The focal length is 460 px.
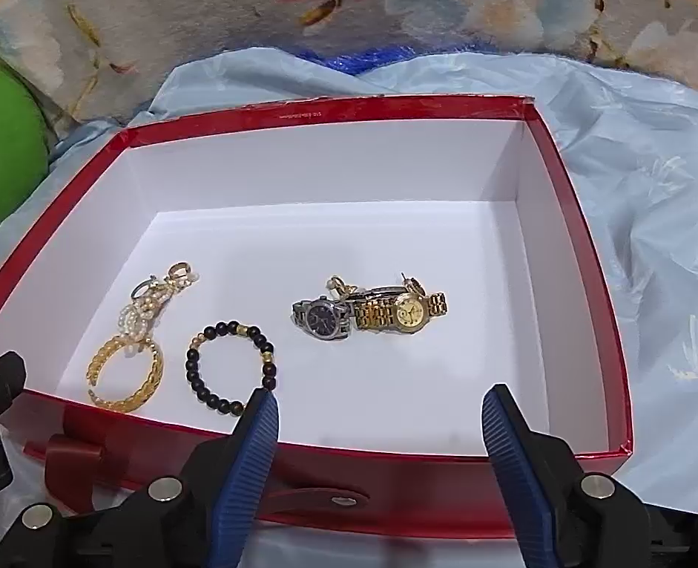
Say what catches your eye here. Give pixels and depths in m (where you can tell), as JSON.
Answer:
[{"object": "gold bangle", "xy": [126, 373]}, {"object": "black bead bracelet", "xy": [231, 370]}, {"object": "red box", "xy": [593, 307], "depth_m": 0.168}]

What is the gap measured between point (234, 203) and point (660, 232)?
338mm

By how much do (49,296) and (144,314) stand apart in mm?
73

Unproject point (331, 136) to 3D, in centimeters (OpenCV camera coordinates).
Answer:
(-1.3, -10.6, 32.1)

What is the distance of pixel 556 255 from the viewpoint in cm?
22.6

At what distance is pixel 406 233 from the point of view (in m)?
0.322

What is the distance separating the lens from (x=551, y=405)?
0.215 metres

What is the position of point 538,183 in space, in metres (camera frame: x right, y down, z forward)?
(0.116, -0.063, 0.262)

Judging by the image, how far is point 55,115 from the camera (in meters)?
0.535

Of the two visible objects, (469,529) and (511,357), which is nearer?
(469,529)

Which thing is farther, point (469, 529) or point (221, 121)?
point (221, 121)

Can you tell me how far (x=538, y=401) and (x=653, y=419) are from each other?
0.224 feet

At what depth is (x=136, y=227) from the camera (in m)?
0.369

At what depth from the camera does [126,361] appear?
0.933ft

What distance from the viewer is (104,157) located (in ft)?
1.061

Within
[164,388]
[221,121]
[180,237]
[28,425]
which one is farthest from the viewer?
[180,237]

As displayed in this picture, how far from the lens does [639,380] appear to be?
220 mm

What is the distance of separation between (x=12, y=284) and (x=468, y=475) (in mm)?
282
